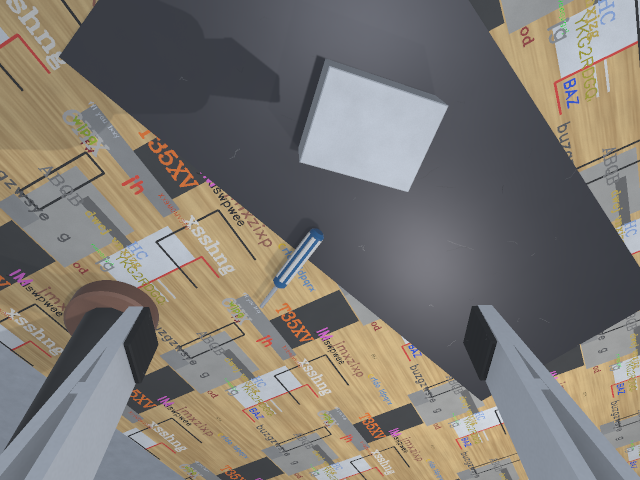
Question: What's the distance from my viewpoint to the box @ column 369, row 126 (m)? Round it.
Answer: 0.33 meters

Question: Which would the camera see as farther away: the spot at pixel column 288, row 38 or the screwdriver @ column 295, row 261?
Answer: The screwdriver @ column 295, row 261

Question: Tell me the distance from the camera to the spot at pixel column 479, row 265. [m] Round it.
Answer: 0.45 meters

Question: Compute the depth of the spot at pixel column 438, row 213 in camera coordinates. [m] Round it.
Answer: 0.41 meters

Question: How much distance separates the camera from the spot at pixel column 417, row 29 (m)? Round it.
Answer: 0.32 meters

